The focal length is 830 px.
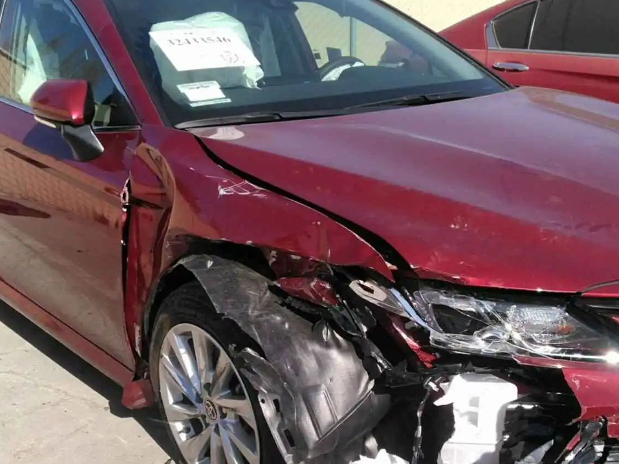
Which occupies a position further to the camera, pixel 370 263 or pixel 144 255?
pixel 144 255

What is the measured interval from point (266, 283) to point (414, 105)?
990mm

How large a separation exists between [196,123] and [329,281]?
0.82 meters

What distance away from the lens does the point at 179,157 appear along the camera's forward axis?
2.41 metres

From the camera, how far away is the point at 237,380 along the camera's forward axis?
233cm

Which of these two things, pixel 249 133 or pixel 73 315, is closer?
pixel 249 133

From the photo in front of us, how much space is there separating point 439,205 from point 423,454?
1.96 ft

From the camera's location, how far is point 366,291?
1.93 m

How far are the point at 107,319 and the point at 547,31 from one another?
3.86 metres

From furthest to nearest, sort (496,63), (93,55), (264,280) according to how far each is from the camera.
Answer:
1. (496,63)
2. (93,55)
3. (264,280)

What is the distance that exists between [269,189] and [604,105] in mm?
1550

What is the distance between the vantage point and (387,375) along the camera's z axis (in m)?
1.95

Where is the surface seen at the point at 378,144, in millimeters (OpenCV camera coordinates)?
(196, -249, 2368)

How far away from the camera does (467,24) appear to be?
5.97 m

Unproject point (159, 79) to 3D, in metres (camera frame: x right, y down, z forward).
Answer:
(-0.49, -0.49, 2.73)

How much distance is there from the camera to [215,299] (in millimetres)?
2200

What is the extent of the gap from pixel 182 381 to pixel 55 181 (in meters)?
0.89

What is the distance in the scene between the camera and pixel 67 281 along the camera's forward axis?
3.04m

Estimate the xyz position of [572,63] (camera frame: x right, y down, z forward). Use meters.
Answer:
(1.67, -1.07, 5.28)

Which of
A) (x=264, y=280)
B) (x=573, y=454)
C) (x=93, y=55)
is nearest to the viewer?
(x=573, y=454)

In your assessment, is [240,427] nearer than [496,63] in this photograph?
Yes

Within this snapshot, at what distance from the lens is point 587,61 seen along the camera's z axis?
5205 mm

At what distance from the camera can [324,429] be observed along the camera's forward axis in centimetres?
201
